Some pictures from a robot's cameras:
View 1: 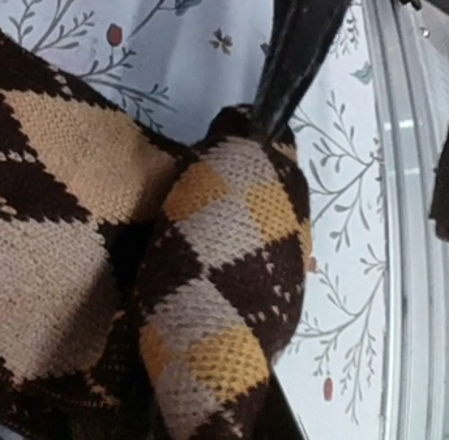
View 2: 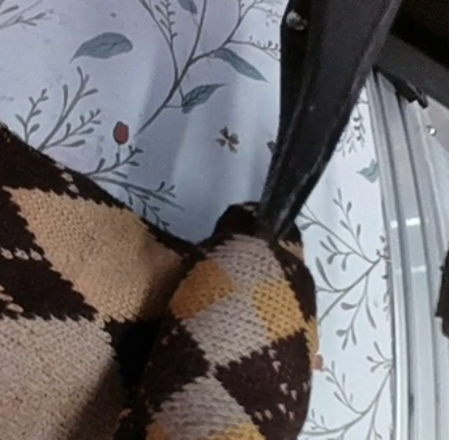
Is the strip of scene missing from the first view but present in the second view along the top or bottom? Top.
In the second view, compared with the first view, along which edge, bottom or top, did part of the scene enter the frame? Top.
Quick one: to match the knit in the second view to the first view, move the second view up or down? Up.
